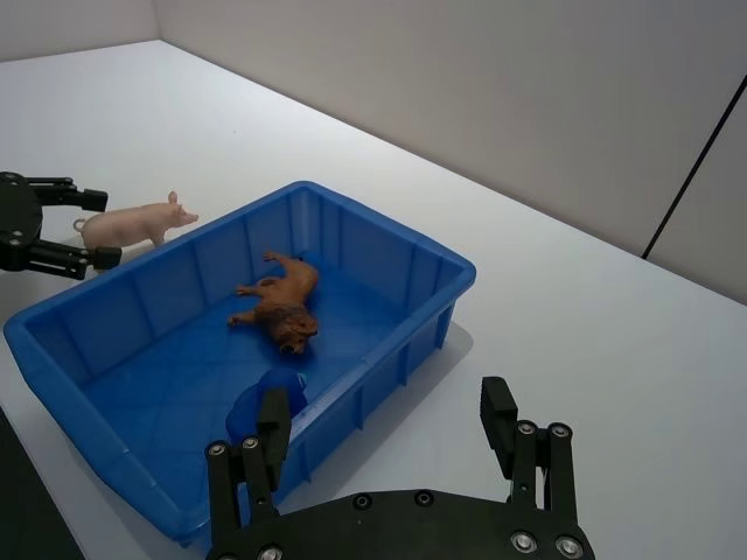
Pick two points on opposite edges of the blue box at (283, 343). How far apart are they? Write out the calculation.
Actual size ~ 25.2 cm
Edges: (73, 442), (464, 259)
Size in the image = sqrt((464 - 73)**2 + (442 - 259)**2) = 432 px
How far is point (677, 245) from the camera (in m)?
0.45
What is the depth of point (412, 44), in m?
0.55
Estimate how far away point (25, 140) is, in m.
0.56
